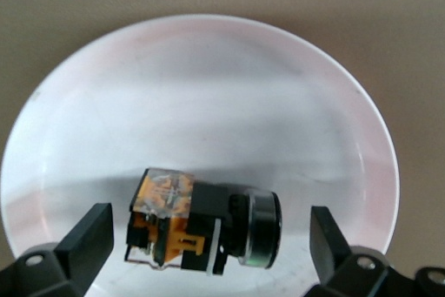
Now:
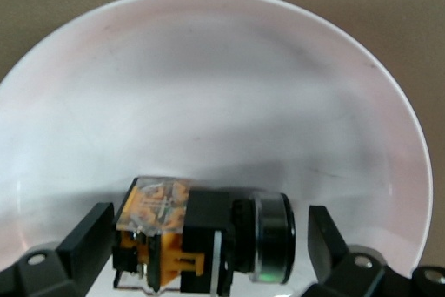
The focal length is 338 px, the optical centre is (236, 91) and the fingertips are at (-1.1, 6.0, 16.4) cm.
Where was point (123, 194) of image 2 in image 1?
[137, 182]
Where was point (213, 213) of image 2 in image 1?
[214, 204]
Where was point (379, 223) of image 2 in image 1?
[353, 218]
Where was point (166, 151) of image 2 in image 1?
[175, 148]
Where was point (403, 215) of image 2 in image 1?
[374, 211]
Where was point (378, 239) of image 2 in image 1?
[352, 231]
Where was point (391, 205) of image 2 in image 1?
[364, 204]
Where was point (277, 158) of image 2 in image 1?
[270, 160]
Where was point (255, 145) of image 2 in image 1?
[252, 148]
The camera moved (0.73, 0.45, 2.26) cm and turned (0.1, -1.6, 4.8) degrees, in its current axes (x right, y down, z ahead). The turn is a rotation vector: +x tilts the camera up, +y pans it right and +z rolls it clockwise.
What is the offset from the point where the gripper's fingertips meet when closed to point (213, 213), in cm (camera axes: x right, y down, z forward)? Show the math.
Match in image 1: (214, 204)
Lens distortion: small
With the camera's turn undone = (214, 204) rotated by (-0.1, 1.6, -4.8) degrees = (233, 206)
Parallax in x = 233 - 213 = 20 px
Pixels from centre = 233 - 236 = -3 px
Depth = (focal length * move right - pixels from centre * move ahead) / parallax = (338 * 0.73 - (-3) * 2.26) / 20 = (246.74 - (-6.78)) / 20 = 253.52 / 20 = 12.7 cm
Right of the camera = (x - centre x) * depth / focal length = (213 - 236) * 12.7 / 338 = -0.9 cm
Down from the camera = (y - centre y) * depth / focal length = (213 - 91) * 12.7 / 338 = 4.6 cm
From the fingertips = (right, down, depth) - fingertips = (-0.9, 4.6, 12.7) - (-1.1, 6.0, 16.4) = (0.2, -1.4, -3.7) cm
If I closed now, would that point be between the fingertips? maybe
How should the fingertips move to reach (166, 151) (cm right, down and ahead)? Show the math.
Match in image 1: (175, 148)
Lens distortion: small
With the camera's turn undone = (175, 148) rotated by (-0.1, 1.6, -4.8) degrees = (190, 153)
Parallax in x = 190 - 166 = 24 px
Pixels from centre = 190 - 236 = -46 px
Depth = (focal length * move right - pixels from centre * move ahead) / parallax = (338 * 0.73 - (-46) * 2.26) / 24 = (246.74 - (-103.96)) / 24 = 350.7 / 24 = 14.6 cm
Right of the camera = (x - centre x) * depth / focal length = (166 - 236) * 14.6 / 338 = -3.0 cm
Down from the camera = (y - centre y) * depth / focal length = (151 - 91) * 14.6 / 338 = 2.6 cm
From the fingertips = (right, down, depth) - fingertips = (-3.0, 2.6, 14.6) - (-1.1, 6.0, 16.4) = (-1.9, -3.4, -1.8) cm
If I closed now, would that point be between the fingertips? no
